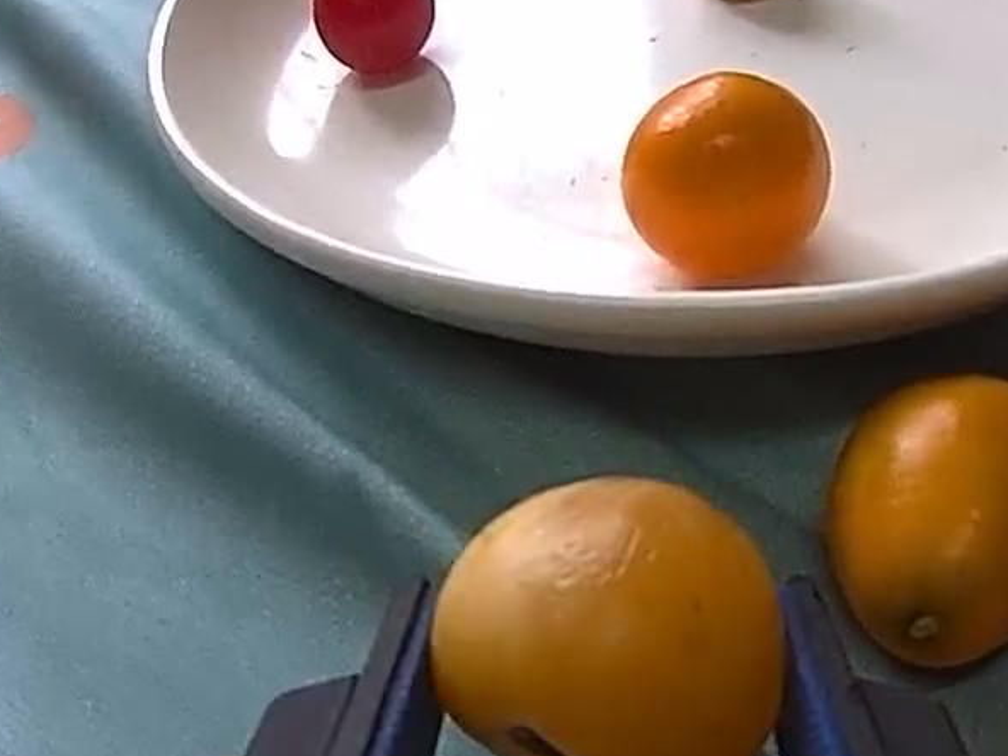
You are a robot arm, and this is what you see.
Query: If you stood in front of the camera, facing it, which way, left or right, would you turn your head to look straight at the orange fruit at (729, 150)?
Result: left
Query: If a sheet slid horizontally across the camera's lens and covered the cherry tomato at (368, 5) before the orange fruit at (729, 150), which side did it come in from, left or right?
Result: left
